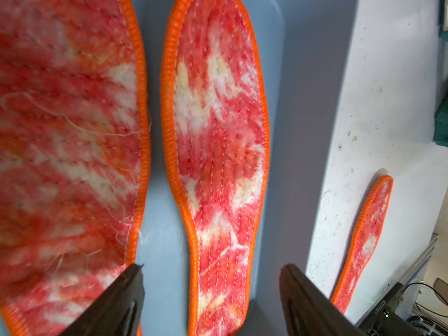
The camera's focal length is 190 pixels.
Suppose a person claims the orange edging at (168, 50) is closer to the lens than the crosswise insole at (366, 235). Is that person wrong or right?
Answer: Right
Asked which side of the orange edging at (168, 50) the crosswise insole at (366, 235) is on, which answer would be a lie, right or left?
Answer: Left
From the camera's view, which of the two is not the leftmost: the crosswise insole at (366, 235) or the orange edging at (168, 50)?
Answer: The crosswise insole
